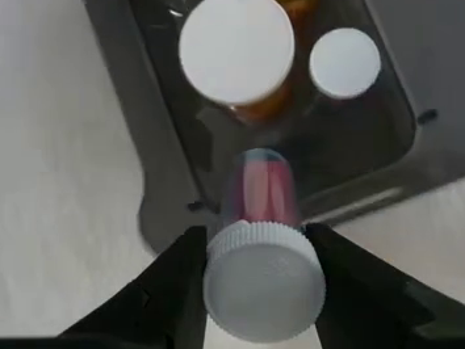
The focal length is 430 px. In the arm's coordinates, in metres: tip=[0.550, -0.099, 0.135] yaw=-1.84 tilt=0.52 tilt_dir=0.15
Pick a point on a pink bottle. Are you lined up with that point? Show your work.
Pink bottle: at (262, 273)
Where the gripper would land: (265, 248)
Error right in the image ≈ 0.003 m
Error up in the image ≈ -0.003 m
Image right, in the arm's axes = (cos(yaw), sin(yaw)) = (cos(-1.84), sin(-1.84)) = (-0.266, -0.964)
Image up, in the arm's axes = (-sin(yaw), cos(yaw)) = (0.964, -0.266)
Move = error right * image right + error up * image up = 0.003 * (-0.266, -0.964) + (-0.003) * (0.964, -0.266) = (-0.004, -0.002) m
Goal = tip + move = (0.550, -0.099) + (-0.004, -0.002) = (0.546, -0.101) m
Length of the move = sqrt((-0.004)^2 + (-0.002)^2) = 0.004 m
Lined up (within 0.02 m)? 0.004 < 0.02, so yes
